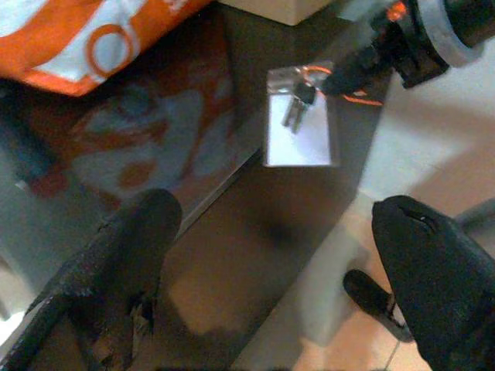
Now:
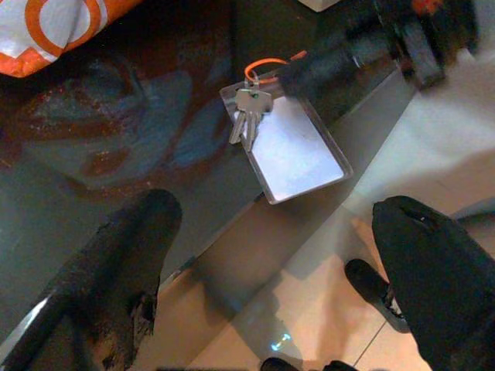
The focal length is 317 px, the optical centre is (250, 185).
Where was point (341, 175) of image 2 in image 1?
moved
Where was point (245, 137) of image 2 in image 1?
moved
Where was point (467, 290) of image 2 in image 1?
on the gripper
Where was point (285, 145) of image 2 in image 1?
moved
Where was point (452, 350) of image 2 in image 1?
on the gripper
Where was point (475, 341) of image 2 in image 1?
on the gripper
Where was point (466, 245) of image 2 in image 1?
on the gripper
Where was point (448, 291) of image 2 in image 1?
on the gripper
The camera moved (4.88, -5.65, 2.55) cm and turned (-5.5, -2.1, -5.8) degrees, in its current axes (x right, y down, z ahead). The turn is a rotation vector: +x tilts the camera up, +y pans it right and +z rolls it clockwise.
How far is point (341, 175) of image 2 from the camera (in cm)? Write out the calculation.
Match in image 1: it moved, so can't triangulate
Depth by eye: about 22.3 cm
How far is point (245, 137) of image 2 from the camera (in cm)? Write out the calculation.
Match in image 1: it moved, so can't triangulate
Depth by eye: about 22.6 cm
